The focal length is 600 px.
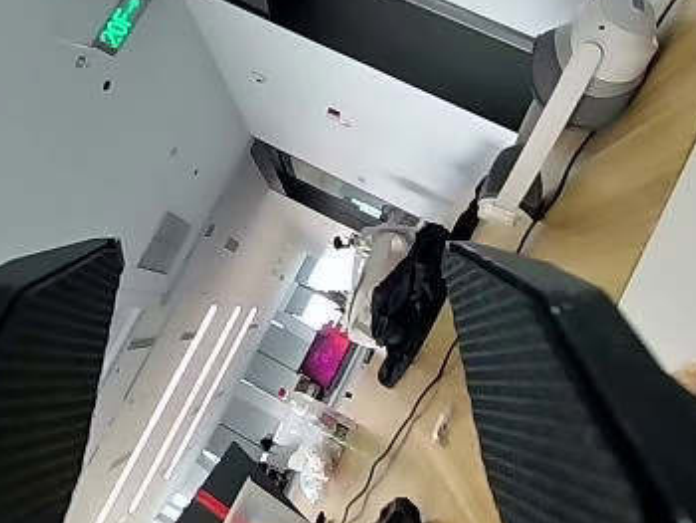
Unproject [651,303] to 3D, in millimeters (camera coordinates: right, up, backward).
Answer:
(179, -24, -377)

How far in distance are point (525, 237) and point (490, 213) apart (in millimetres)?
62

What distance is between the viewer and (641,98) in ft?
1.962

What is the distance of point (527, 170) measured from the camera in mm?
666

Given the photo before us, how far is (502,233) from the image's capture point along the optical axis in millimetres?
902

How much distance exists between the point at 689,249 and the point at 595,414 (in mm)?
350

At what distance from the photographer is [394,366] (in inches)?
47.52

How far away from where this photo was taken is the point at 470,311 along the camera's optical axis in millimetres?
98

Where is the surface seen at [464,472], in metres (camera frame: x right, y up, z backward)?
(0.104, -0.190, -0.568)

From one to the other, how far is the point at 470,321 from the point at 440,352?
0.850 metres

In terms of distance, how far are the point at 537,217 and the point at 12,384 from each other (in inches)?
28.78

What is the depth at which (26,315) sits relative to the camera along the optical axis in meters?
0.070

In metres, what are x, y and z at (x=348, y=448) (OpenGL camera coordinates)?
(-0.001, -0.405, -1.338)

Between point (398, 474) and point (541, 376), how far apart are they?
774 mm

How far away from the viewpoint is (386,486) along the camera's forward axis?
0.830 meters

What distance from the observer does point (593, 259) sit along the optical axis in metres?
0.516

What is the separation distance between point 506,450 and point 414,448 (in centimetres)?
73.3

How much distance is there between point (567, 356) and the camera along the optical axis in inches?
2.68
